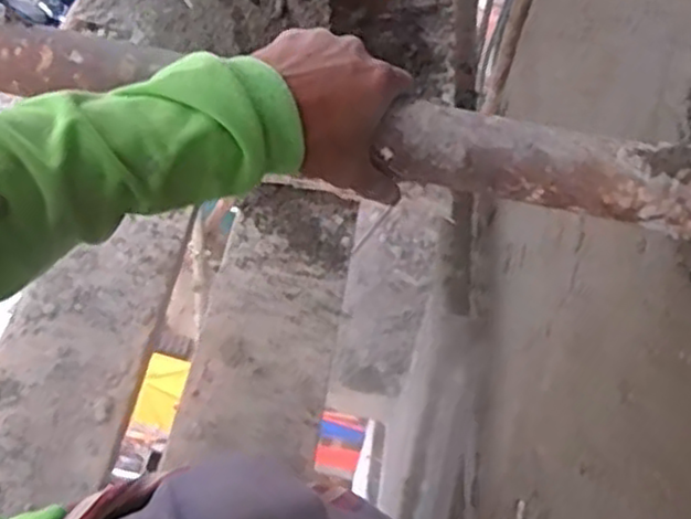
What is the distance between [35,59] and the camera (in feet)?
1.56

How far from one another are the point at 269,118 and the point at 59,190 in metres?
0.12

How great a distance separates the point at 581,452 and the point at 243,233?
0.48m

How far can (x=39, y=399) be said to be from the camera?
77.4cm

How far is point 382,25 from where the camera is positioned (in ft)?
3.86

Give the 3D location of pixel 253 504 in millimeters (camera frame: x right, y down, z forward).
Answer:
(-72, 184, 603)

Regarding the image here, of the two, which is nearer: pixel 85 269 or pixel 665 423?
pixel 665 423

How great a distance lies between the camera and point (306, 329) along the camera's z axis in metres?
0.88

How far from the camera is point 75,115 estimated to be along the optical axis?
362 millimetres

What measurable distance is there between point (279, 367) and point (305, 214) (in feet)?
0.74

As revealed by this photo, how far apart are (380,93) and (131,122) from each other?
150 millimetres

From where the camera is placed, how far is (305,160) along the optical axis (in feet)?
1.46

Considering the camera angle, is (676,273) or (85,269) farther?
(85,269)

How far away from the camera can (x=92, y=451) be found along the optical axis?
2.440 feet

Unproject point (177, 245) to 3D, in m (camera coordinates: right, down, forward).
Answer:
(-0.202, -0.017, 0.928)

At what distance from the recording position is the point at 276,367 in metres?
0.84

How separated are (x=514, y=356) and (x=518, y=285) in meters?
0.09

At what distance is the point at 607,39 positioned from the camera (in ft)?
2.50

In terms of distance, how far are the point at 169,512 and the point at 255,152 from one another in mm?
300

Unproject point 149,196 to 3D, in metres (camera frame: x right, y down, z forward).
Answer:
(-0.099, -0.032, 0.391)

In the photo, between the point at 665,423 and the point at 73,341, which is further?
the point at 73,341
